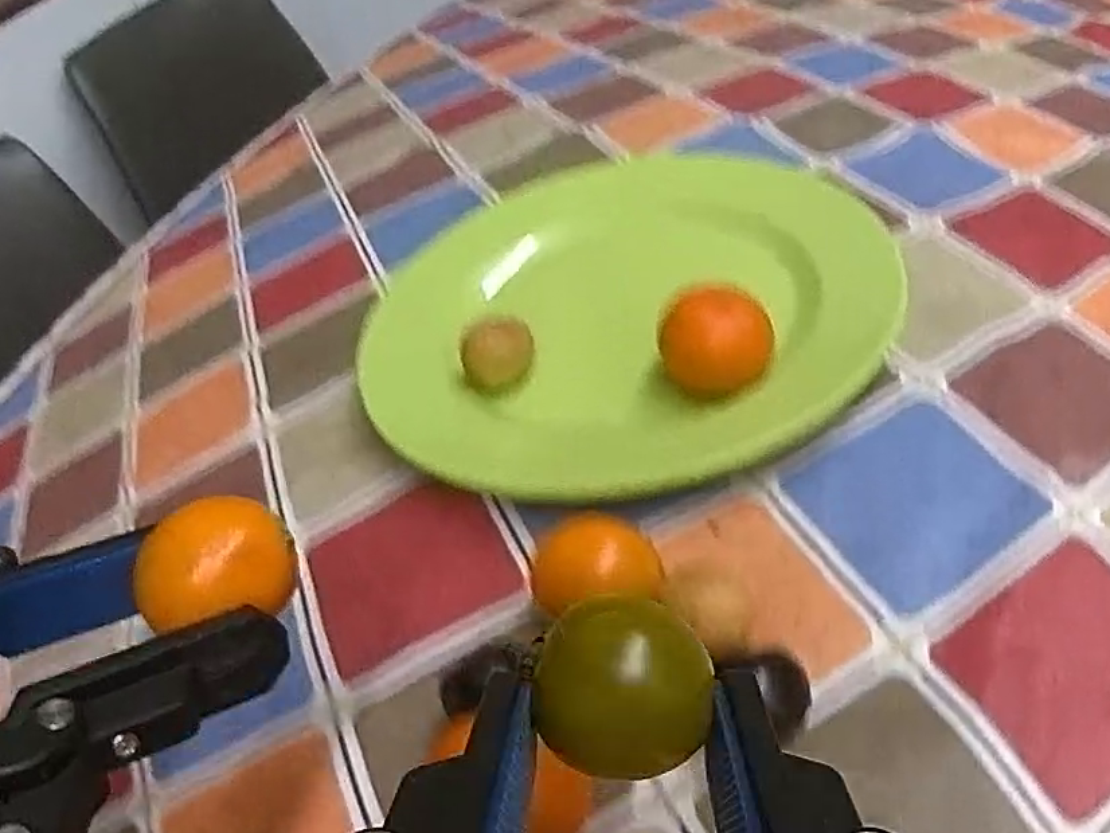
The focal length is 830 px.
Question: Which statement about distance from the camera is false: the green tomato near [618, 676] is nearer or the tan round fruit near [499, 343] is nearer?
Answer: the tan round fruit is nearer

Question: Going from the top of the image toward the bottom, which do you get to later: the green tomato near [618, 676] or the tan round fruit near [499, 343]?
Answer: the green tomato

Question: Making a collage where they overlap and the real depth order is kept, which of the tan round fruit near [499, 343] or the green tomato near [618, 676] goes behind?
Answer: the tan round fruit

